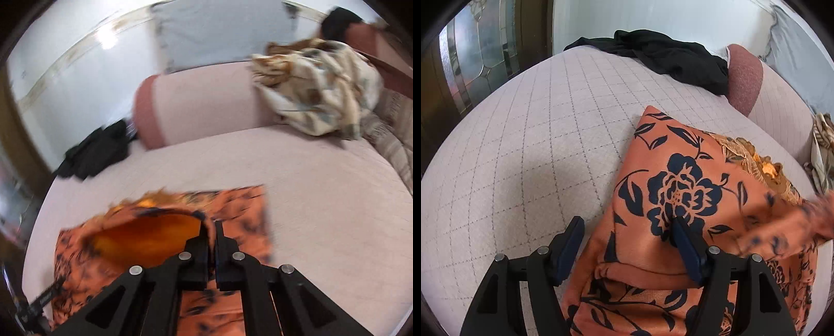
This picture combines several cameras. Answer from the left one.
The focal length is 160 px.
the cream patterned cloth located at column 322, row 98 distance from viewpoint ... 0.295 m
camera-nearest of the point at column 172, row 158 and the point at column 244, row 265 ... the point at column 244, row 265
farther from viewpoint the point at column 285, row 130 vs the point at column 86, row 218 ... the point at column 285, row 130
depth of the point at column 93, row 194 ... 0.378 m
the cream patterned cloth located at column 322, row 98 / the point at column 285, row 130 distance ... 0.163 m
the point at column 239, row 129 depth estimate ... 0.509 m
